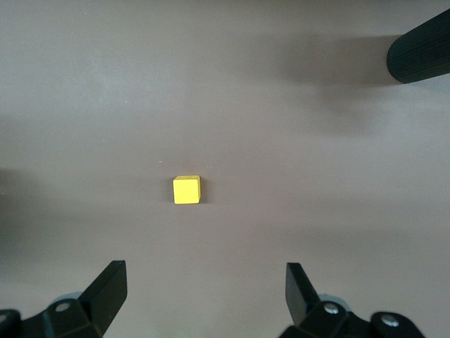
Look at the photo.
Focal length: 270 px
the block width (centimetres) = 5.2
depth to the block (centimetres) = 53.9
